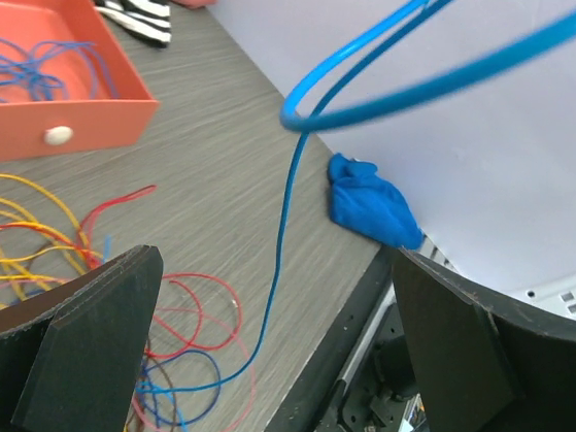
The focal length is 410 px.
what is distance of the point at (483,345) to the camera 8.6cm.
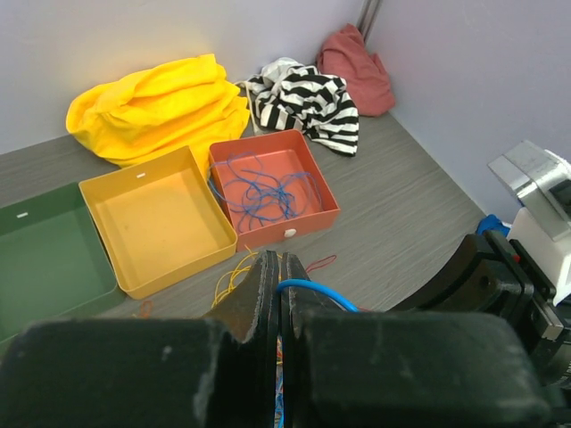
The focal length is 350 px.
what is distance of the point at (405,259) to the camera 64.7cm.
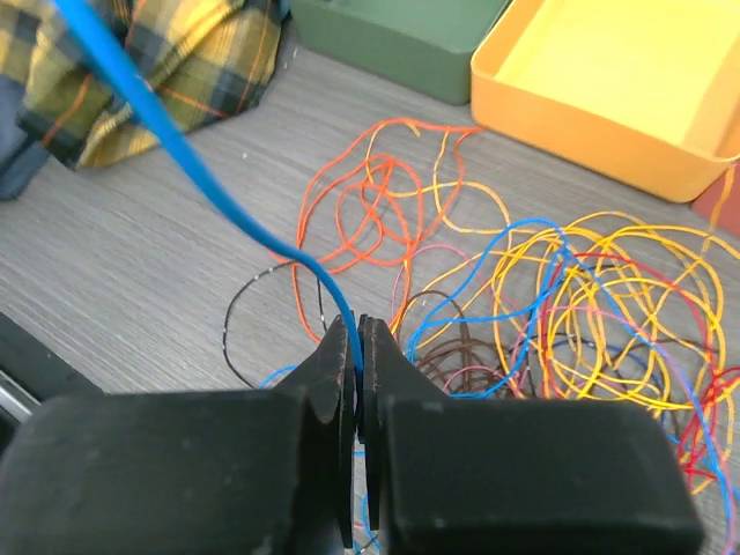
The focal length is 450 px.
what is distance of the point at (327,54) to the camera 41.4cm.
